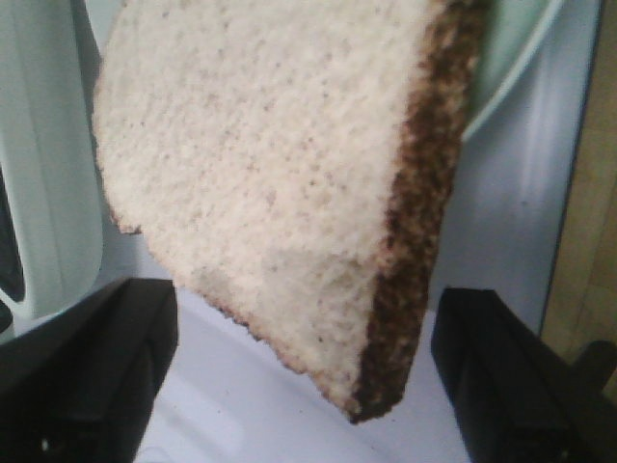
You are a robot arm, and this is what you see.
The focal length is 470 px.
Pixel (27,147) has a depth from the camera of 20.2 centimetres.
As the crow flies, pixel (467,410) to pixel (321,236) is 4.4 centimetres.
Pixel (329,369) sits 10.7 centimetres from the camera.
In camera coordinates, pixel (321,236) has a depth of 10.5 centimetres.
Taking depth into account, pixel (205,108) and pixel (246,395) are 14.3 centimetres apart.
Of pixel (246,395) and pixel (293,33), the more remote from the camera is pixel (246,395).
The estimated distance from pixel (293,33) to pixel (27,147) is 15.0 centimetres.
The extra depth of pixel (205,108) over pixel (467,410) is 4.2 centimetres.
